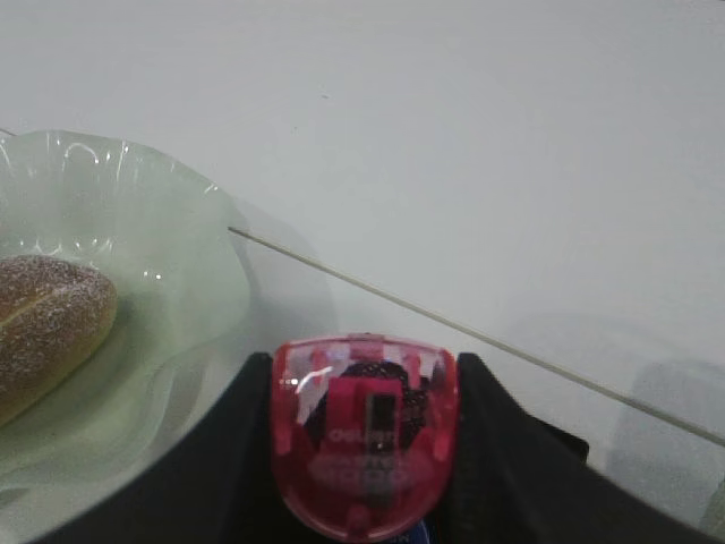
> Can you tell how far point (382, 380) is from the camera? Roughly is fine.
4 inches.
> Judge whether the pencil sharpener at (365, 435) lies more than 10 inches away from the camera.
No.
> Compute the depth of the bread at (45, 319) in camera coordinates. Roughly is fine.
9 inches.
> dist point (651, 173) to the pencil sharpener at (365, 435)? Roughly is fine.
15 inches.
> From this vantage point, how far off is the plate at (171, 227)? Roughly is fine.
12 inches.
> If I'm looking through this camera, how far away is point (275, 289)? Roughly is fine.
13 inches.
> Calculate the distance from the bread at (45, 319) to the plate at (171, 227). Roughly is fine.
3 inches.
